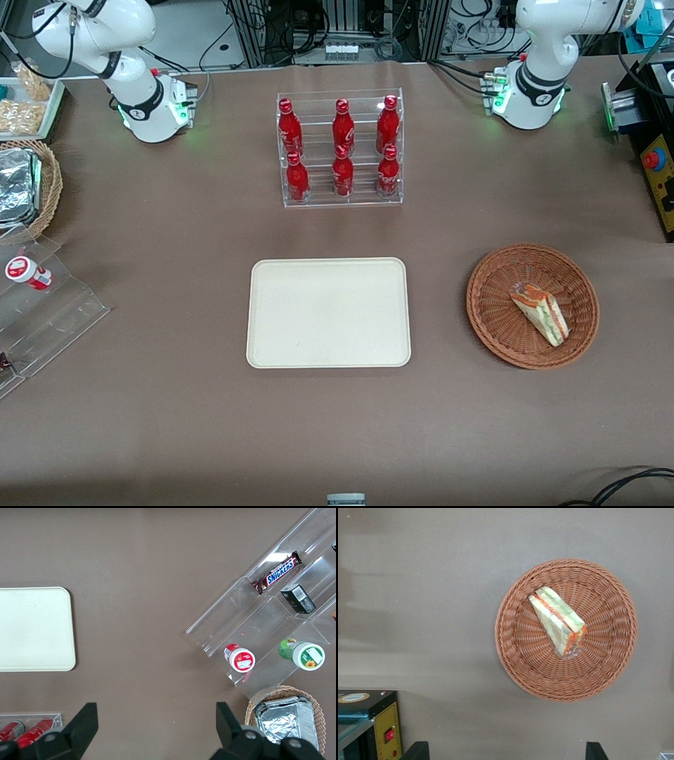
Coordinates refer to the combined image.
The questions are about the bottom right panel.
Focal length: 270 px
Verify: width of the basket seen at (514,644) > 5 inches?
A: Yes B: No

A

